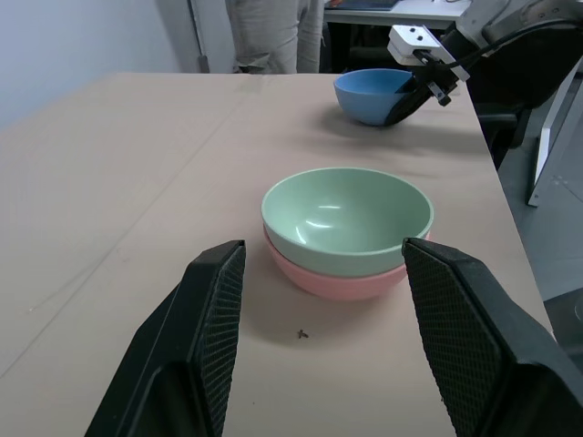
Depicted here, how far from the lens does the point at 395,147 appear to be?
464 millimetres

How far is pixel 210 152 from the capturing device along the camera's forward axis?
49.2cm

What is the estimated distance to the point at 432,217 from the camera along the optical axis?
9.94 inches

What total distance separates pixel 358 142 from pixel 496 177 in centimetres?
17.2

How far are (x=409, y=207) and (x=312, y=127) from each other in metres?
0.27

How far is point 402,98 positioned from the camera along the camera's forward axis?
1.538 feet

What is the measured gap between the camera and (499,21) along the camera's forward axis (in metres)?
0.38

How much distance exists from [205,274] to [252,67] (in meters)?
1.16

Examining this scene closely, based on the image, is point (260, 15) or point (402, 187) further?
point (260, 15)

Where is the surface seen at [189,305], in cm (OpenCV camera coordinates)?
(-1.9, 1.6, 6.8)

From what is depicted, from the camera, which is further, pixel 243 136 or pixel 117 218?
pixel 243 136

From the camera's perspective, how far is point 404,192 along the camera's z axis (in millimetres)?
296

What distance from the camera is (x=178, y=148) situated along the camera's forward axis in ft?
1.67

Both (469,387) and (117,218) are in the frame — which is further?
(117,218)

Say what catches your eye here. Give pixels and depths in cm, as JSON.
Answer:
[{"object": "nested bowls", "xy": [346, 213], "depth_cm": 34.2}, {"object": "person", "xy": [274, 33], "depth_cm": 104.8}]

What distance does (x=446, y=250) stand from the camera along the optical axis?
0.280ft

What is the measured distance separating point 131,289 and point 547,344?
316 mm

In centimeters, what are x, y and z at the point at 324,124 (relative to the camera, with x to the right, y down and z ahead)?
(4.9, -14.3, 53.2)
